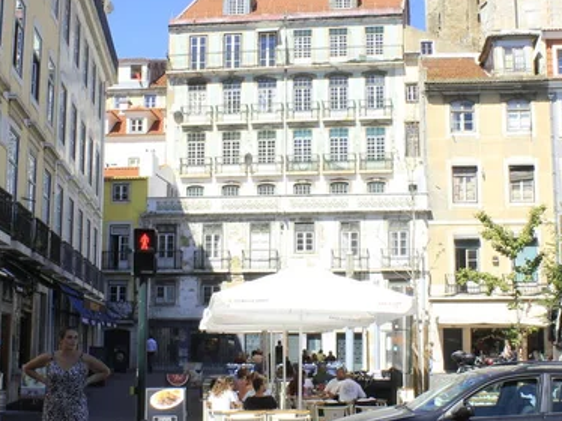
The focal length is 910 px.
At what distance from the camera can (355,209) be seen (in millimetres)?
48049

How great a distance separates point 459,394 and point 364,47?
45.8 meters

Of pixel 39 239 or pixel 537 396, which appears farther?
pixel 39 239

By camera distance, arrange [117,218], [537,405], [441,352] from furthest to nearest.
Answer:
[117,218] → [441,352] → [537,405]

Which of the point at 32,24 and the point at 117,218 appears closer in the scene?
the point at 32,24

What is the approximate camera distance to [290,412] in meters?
11.6

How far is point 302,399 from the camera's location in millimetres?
14284

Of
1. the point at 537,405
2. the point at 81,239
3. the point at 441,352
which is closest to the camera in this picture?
the point at 537,405

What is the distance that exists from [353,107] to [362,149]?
250cm

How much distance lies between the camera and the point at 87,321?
31862 mm

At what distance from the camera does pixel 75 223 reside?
3117 cm

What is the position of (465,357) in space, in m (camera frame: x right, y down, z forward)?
(6.36, 5.07, 31.47)

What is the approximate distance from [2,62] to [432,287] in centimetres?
2791

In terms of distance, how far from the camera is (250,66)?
5398cm

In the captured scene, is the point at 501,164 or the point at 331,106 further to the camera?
the point at 331,106

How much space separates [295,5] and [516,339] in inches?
1454

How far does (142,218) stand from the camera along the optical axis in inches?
1985

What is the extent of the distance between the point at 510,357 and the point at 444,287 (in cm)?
1576

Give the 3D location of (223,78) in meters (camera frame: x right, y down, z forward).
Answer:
(-3.46, -7.85, 53.98)

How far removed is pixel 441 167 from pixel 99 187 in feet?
52.8

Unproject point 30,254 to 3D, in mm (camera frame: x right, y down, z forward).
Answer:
(-5844, 1035, 21056)

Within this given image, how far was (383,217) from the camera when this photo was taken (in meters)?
47.6

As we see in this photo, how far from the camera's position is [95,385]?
1088 inches
